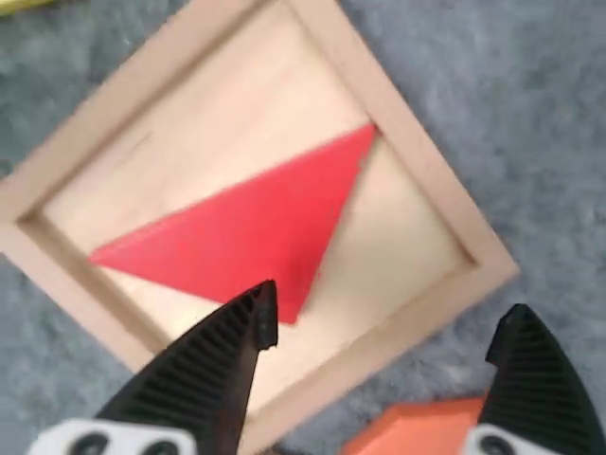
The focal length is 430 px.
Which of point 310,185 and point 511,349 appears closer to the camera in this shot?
point 511,349

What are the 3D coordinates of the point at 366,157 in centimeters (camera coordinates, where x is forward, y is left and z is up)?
(13.5, -1.7, 2.2)

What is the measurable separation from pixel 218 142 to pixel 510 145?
3.66 inches

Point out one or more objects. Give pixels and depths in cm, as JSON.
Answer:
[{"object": "wooden tray", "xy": [194, 142], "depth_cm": 13.2}]

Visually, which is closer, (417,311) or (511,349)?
(511,349)

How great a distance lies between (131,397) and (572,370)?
9.1cm

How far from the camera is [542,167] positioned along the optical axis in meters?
0.14

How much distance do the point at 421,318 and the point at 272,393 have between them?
0.203 feet

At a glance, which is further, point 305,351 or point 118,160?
point 305,351

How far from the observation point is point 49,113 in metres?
0.13

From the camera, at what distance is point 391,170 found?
0.446 feet

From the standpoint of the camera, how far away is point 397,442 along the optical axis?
0.522 feet

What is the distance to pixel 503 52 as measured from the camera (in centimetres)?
13.0

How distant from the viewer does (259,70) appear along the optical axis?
12.7 cm

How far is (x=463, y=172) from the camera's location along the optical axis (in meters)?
0.14

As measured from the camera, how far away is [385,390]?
16.2 centimetres

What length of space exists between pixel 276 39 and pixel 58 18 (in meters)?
0.06

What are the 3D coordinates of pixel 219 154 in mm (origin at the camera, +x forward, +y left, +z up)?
(134, 29, 23)
